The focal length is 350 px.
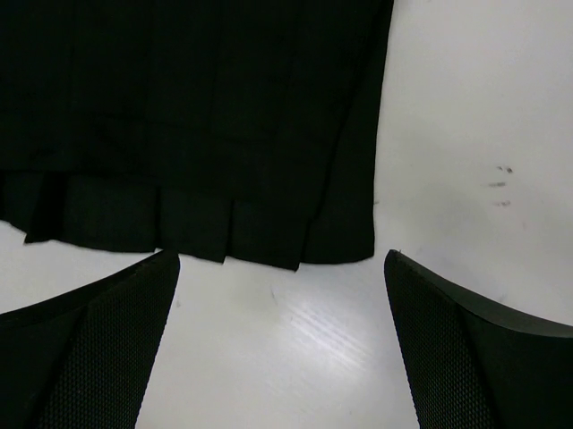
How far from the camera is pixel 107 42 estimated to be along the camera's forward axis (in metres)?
0.205

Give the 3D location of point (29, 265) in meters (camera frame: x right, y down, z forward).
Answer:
(-0.198, 0.040, 0.259)

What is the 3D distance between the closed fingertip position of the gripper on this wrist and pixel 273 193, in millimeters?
88

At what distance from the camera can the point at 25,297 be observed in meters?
0.265

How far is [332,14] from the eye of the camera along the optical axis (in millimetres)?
199

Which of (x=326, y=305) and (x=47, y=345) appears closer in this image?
(x=47, y=345)

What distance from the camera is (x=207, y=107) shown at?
21.6cm

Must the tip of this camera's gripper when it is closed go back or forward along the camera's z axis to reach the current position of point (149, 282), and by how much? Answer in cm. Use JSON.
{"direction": "back", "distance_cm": 3.0}

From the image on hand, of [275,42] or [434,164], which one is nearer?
[275,42]

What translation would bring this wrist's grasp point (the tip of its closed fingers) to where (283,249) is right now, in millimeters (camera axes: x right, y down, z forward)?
(-2, 7, 92)

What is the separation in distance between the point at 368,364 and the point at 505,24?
0.804 feet

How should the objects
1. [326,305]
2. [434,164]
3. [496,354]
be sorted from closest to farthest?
1. [496,354]
2. [434,164]
3. [326,305]

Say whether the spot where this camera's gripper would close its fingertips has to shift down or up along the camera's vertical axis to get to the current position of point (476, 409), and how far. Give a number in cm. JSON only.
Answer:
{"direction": "down", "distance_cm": 2.3}

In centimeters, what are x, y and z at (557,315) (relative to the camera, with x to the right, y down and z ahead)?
(18.9, 7.5, 24.9)

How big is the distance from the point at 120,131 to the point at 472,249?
244 millimetres

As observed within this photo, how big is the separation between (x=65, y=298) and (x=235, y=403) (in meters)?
0.229

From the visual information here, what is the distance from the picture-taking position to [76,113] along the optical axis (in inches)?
8.44

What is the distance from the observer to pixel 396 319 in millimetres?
133

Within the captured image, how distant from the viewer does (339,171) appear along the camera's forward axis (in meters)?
0.229

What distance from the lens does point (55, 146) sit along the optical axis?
0.217 meters

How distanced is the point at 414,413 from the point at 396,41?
10.69 inches

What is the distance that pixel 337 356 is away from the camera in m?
0.264

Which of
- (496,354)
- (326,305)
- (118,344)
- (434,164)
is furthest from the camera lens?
(326,305)

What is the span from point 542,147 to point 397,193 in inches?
3.76

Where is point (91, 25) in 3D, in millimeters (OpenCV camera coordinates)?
(-118, -109, 203)

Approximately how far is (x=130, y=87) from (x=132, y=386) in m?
0.173

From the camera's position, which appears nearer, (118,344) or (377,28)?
(118,344)
